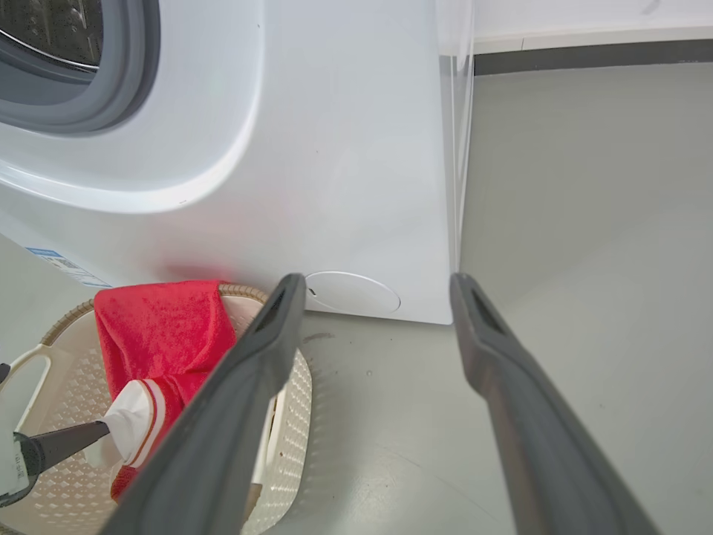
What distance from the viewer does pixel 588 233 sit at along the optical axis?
495 millimetres

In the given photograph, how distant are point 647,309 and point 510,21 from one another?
1.888ft

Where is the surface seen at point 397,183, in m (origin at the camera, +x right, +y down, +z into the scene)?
(0.028, -0.059, 0.254)

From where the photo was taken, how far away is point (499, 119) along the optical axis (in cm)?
66.6

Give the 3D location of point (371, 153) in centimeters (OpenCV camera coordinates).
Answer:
(1.0, -7.4, 23.5)

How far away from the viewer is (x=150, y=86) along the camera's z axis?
0.26m

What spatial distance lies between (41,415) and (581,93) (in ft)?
3.06

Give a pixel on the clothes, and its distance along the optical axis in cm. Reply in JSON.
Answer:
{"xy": [159, 326], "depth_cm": 42.1}

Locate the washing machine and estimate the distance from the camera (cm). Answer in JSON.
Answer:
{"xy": [344, 148], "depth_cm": 23.7}

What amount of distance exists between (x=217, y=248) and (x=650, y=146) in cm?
65.7

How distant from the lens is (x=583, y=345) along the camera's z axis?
0.42 metres

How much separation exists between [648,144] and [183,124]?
2.170 ft

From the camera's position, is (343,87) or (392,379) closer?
(343,87)

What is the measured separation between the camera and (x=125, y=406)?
1.226 feet

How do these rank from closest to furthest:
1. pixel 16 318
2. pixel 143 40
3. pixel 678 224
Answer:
pixel 143 40
pixel 678 224
pixel 16 318

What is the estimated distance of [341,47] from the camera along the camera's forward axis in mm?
181

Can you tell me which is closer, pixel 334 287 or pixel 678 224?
pixel 334 287

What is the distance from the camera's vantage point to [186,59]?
231 mm

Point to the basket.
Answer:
(299, 386)

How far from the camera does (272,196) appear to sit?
0.29 meters
